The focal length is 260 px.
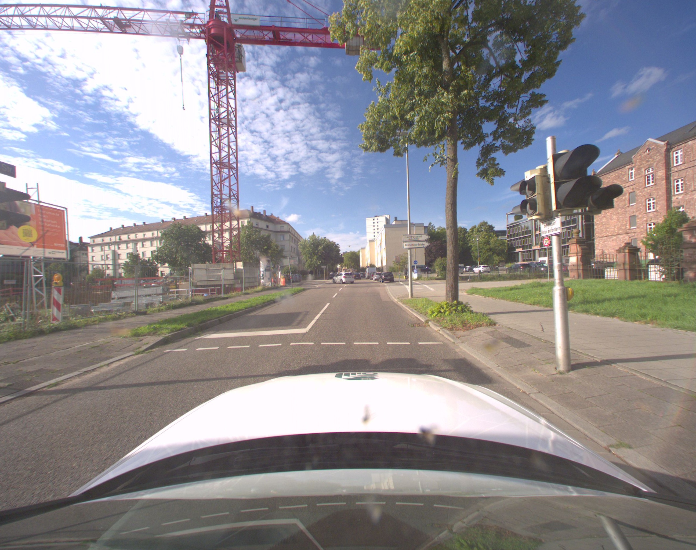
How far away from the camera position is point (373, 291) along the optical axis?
19345mm

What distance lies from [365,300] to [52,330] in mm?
11374

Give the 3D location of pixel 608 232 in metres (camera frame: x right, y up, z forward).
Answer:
(46.27, 7.30, 47.14)

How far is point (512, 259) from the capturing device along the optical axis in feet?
252

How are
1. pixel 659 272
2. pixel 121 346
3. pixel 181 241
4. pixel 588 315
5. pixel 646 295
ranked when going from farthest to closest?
pixel 181 241 > pixel 659 272 > pixel 646 295 > pixel 588 315 > pixel 121 346

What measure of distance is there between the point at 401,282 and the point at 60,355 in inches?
1166

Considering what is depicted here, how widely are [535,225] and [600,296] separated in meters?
70.3

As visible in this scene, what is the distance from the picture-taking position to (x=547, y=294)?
10684 mm

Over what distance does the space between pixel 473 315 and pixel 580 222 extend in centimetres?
6361

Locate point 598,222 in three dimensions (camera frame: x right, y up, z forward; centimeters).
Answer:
(4613, 948, 4896)

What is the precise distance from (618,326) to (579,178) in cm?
412

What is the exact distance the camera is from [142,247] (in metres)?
78.0

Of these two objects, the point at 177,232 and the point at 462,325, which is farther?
the point at 177,232

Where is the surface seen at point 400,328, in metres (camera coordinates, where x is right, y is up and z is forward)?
(1.32, -1.50, 7.19)

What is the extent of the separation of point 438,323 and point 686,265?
13.4m

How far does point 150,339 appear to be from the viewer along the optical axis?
6.57 m

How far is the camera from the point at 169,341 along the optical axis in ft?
21.8

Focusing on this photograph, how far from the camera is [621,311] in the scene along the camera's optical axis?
646 centimetres

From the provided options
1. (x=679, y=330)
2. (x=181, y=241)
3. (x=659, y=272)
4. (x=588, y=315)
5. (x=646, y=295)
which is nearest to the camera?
(x=679, y=330)

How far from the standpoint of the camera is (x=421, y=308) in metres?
9.61

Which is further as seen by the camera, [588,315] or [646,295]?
[646,295]

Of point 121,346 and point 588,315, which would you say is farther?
point 588,315

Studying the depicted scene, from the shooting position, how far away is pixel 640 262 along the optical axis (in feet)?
50.8
